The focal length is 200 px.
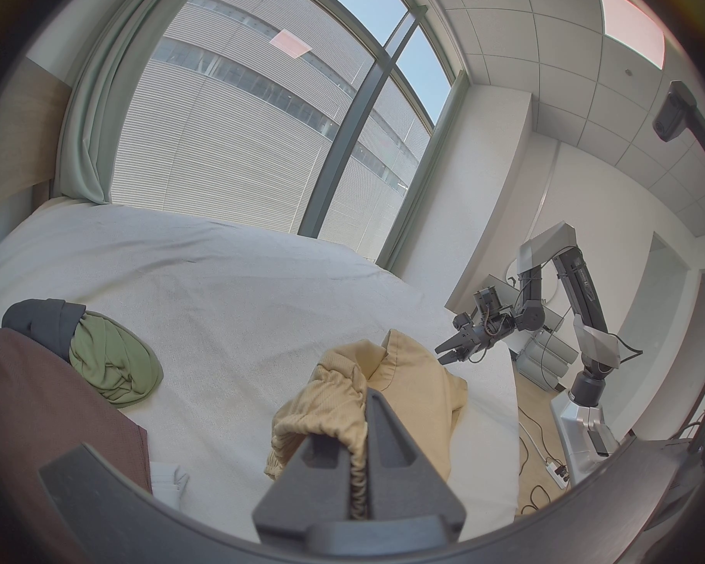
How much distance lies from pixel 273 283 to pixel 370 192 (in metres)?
1.49

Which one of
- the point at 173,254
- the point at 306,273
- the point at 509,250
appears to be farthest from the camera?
the point at 509,250

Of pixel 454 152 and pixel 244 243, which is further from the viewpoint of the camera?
pixel 454 152

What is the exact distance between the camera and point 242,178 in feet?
3.40

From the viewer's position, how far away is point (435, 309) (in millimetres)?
990

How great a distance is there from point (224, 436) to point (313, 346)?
22.5 cm

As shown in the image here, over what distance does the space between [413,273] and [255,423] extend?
2.10 m

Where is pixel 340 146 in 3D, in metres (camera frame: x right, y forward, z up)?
(-0.086, 1.305, 0.993)

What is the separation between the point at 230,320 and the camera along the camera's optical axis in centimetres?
33.0

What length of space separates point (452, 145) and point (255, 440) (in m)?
2.65

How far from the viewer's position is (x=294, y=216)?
1453 mm

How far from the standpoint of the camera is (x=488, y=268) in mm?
2187

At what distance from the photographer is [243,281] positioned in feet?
1.56

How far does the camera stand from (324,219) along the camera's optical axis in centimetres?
154.9

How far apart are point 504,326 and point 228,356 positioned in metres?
0.54

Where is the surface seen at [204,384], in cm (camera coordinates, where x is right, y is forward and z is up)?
(-19.0, 20.2, -13.0)

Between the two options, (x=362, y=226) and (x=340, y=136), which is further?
(x=362, y=226)

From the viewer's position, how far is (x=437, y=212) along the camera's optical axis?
196.0 cm

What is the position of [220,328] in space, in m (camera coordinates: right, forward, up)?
(-0.227, 0.301, -0.079)

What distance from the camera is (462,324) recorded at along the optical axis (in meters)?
0.42

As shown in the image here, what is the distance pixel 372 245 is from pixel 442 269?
77.3cm

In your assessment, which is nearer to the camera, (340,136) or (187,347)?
(187,347)

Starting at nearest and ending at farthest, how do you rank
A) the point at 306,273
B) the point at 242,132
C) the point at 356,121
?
the point at 306,273 < the point at 242,132 < the point at 356,121
